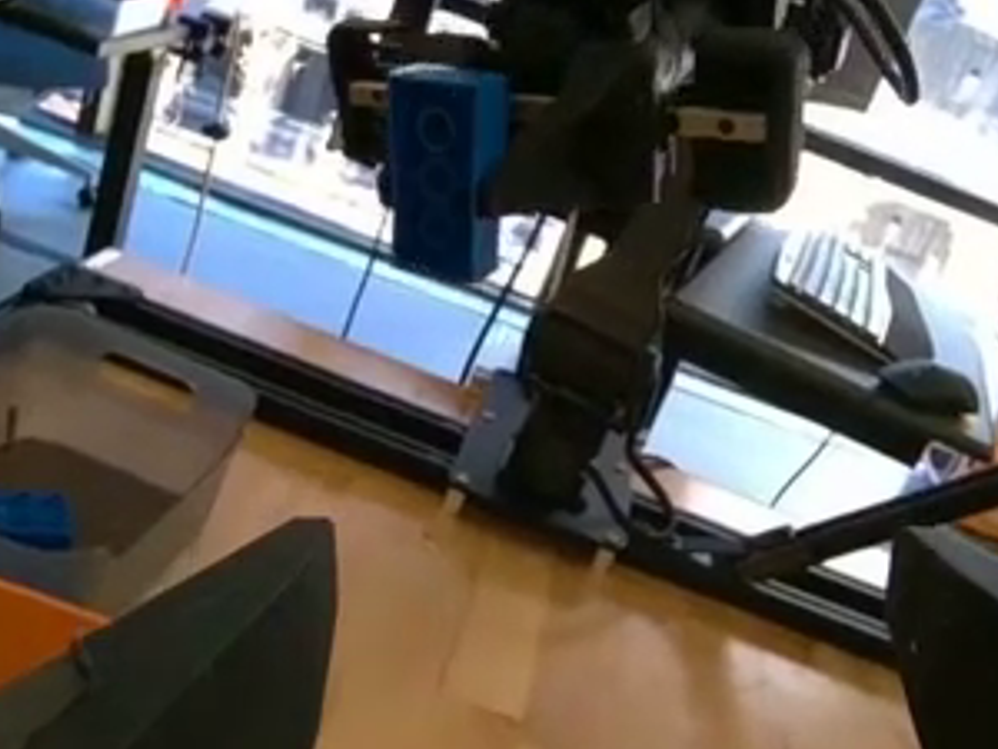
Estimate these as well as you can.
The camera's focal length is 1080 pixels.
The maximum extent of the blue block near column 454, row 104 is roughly 7cm.
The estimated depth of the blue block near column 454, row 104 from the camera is 34cm.
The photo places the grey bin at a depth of 62cm.
